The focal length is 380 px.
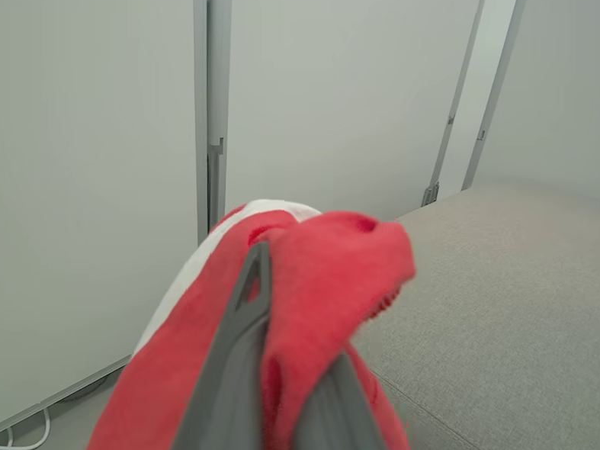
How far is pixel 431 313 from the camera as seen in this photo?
0.52 meters

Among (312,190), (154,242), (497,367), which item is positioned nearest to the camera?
(497,367)

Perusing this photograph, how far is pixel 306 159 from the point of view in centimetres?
95.1

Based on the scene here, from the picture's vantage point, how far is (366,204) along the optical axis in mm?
1248

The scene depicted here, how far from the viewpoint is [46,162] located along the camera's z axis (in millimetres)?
521

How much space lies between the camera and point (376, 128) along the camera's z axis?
1.11 metres

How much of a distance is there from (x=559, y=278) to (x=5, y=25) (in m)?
0.87

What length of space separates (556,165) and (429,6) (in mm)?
638

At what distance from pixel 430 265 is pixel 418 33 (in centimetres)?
77.1

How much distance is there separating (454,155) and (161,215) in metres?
1.15

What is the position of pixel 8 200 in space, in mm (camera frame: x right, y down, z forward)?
(-410, -34, 500)

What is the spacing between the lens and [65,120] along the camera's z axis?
0.52 metres

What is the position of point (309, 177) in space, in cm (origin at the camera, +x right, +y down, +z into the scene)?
(2.5, -12.6, 98.7)

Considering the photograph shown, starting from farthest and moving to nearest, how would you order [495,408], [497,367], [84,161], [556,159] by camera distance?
[556,159] > [84,161] > [497,367] > [495,408]

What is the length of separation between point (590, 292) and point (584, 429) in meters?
0.29

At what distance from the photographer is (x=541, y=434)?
371mm

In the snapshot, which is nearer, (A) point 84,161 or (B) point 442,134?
(A) point 84,161

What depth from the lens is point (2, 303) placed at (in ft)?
1.76

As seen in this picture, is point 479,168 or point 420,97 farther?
point 479,168

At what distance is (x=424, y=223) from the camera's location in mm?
813

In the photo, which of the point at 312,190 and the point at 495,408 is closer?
the point at 495,408

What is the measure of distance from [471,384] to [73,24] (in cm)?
67.9

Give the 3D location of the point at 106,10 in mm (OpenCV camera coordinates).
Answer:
(-275, -306, 513)
